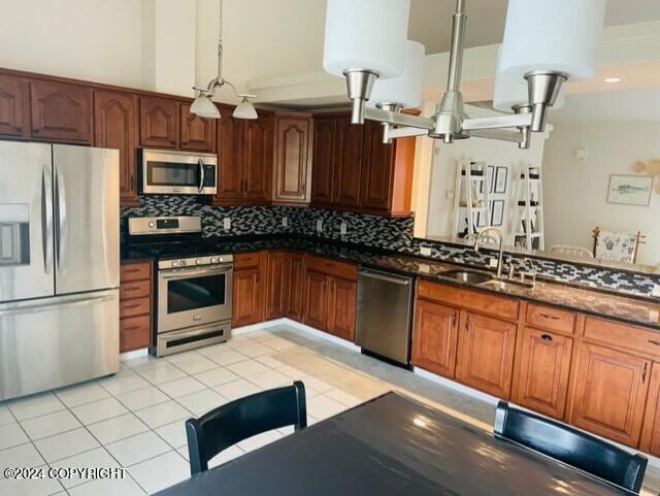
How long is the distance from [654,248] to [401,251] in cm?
492

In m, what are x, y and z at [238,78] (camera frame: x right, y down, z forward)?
(-1.00, -1.85, 5.29)

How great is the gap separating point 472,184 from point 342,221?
155 cm

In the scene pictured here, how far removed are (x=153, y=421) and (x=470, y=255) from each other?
2938 millimetres

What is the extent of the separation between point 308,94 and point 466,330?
105 inches

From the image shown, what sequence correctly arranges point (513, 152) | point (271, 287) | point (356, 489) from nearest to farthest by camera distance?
point (356, 489)
point (271, 287)
point (513, 152)

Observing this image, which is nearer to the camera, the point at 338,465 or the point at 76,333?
the point at 338,465

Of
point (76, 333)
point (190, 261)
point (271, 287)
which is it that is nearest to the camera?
point (76, 333)

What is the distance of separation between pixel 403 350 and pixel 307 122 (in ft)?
8.70

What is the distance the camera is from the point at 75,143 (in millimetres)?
3842

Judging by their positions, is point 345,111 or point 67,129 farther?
point 345,111

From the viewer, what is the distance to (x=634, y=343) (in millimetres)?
2943

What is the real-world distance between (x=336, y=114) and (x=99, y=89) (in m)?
2.23

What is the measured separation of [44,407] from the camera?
334cm

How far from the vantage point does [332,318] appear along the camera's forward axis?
489 centimetres

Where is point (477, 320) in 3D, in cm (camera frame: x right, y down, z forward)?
(113, 55, 370)

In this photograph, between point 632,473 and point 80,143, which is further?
point 80,143

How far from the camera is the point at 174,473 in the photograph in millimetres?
2678

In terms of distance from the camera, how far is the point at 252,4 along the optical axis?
523 centimetres

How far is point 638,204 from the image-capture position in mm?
7531

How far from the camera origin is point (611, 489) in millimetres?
1392

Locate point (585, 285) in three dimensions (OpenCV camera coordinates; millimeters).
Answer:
(1960, 285, 3721)

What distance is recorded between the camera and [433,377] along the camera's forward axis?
4121 millimetres
